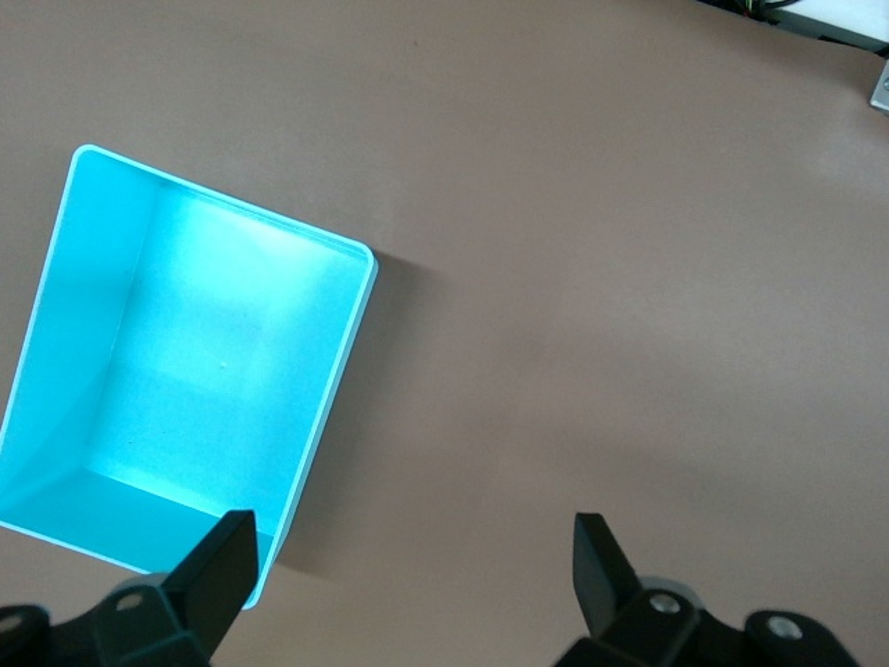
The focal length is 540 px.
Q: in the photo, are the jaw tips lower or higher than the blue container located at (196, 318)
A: Lower.
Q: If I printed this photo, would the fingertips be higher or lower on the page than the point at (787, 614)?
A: Higher.
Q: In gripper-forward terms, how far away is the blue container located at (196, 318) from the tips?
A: 36.0 cm.
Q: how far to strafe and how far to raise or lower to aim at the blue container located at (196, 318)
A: Left 23.4 cm; up 5.1 cm.
